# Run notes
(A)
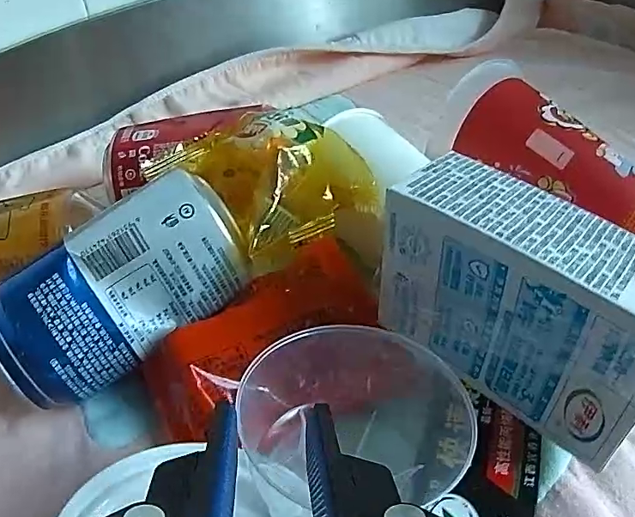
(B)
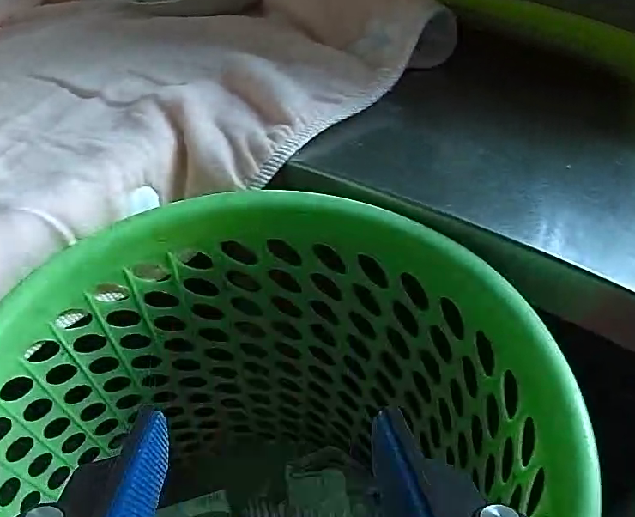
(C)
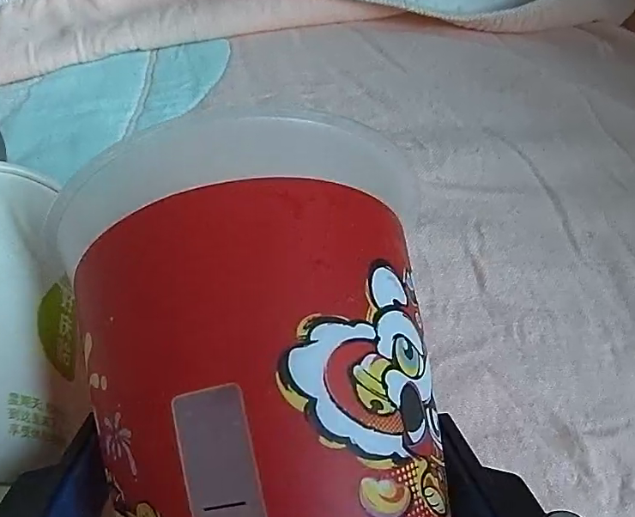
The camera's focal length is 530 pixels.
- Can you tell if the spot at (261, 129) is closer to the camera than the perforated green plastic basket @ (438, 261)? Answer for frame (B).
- no
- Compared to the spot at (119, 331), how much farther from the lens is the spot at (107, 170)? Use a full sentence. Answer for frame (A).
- The camera's distance to the spot at (107, 170) is greater than its distance to the spot at (119, 331) by 3.6 inches.
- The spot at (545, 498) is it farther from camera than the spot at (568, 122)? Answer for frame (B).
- no
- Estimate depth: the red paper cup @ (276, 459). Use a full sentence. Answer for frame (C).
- From where the picture was taken, the red paper cup @ (276, 459) is about 2.8 inches away.
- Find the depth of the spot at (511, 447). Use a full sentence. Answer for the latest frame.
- The spot at (511, 447) lies at roughly 5.7 inches from the camera.
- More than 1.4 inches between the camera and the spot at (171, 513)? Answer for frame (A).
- yes
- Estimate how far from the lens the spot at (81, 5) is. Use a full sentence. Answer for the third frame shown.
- The depth of the spot at (81, 5) is 11.0 inches.
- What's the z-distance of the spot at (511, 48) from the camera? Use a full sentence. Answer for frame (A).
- Relative to the camera, the spot at (511, 48) sits at a depth of 20.9 inches.
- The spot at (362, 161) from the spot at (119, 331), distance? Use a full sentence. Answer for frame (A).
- The direct distance between the spot at (362, 161) and the spot at (119, 331) works out to 4.7 inches.
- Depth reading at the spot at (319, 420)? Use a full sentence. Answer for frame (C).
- Along the camera's viewing axis, the spot at (319, 420) is 3.0 inches out.
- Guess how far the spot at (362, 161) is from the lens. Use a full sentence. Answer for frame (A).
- From where the picture was taken, the spot at (362, 161) is about 8.6 inches away.
